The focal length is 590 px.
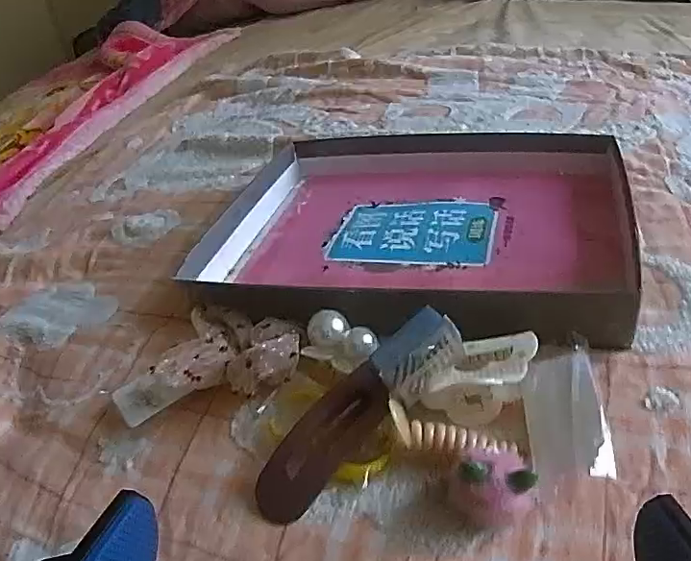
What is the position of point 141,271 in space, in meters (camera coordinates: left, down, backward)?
(0.177, -0.010, -0.492)

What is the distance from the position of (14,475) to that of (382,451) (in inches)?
9.87

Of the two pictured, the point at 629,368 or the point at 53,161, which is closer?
the point at 629,368

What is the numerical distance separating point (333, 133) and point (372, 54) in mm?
314

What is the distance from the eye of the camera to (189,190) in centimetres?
60.4

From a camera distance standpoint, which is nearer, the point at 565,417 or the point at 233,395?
the point at 565,417

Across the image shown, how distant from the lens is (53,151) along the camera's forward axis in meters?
0.837

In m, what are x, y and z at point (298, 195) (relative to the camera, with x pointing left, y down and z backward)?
(0.044, -0.079, -0.541)

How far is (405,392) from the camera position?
28.9 centimetres

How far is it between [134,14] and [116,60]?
262mm

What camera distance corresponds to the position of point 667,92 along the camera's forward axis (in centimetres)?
62.3

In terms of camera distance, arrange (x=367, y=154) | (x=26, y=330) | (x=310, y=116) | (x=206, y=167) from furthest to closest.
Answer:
(x=310, y=116)
(x=206, y=167)
(x=367, y=154)
(x=26, y=330)

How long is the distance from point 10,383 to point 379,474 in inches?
12.40

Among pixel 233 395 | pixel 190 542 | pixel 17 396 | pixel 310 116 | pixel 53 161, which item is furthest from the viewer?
pixel 53 161

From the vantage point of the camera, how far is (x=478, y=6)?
3.688 ft

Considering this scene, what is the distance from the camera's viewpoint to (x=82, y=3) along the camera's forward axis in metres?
2.553

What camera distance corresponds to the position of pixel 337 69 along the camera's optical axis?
2.715ft

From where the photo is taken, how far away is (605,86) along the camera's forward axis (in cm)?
65.8

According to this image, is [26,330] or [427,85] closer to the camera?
[26,330]

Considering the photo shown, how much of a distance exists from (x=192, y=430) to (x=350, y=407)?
10.3cm

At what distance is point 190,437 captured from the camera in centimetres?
33.2

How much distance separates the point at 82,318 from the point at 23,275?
0.156m

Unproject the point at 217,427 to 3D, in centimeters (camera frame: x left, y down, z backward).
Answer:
(7.6, 8.5, -33.3)
